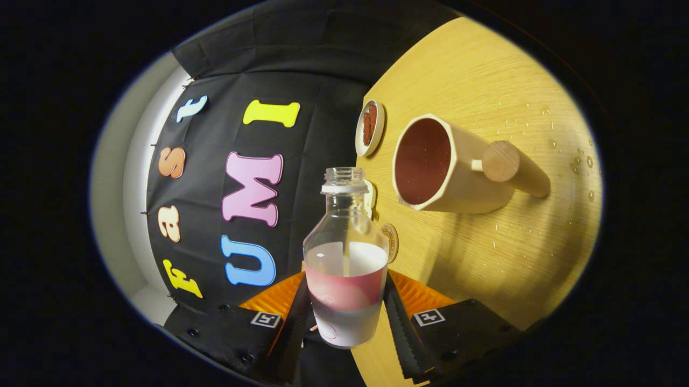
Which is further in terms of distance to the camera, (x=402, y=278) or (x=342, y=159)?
(x=342, y=159)

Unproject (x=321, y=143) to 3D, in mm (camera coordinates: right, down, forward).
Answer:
(-135, -302, 773)

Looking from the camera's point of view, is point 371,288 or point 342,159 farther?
point 342,159

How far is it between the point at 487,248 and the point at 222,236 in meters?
0.958

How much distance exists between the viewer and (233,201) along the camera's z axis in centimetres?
69.7

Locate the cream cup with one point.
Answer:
(447, 166)

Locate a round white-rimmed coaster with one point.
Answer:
(392,242)

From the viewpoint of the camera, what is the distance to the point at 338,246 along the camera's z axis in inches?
3.99

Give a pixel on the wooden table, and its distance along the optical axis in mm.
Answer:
[484,257], 137 mm

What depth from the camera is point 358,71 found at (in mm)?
735

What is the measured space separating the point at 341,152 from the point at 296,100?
41.8 centimetres

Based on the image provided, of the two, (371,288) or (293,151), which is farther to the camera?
(293,151)

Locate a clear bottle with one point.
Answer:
(345, 230)

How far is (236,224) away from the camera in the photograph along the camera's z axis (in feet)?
2.297

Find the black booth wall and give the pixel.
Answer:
[302,64]

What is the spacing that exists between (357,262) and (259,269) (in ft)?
2.758

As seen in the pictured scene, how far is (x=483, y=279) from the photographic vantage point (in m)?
0.131

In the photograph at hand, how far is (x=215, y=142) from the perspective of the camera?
26.40 inches

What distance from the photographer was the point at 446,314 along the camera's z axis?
6.2cm

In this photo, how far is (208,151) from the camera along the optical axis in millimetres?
664

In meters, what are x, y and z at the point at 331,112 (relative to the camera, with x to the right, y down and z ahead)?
(-0.096, -0.509, 0.785)

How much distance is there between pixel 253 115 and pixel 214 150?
29.0 cm
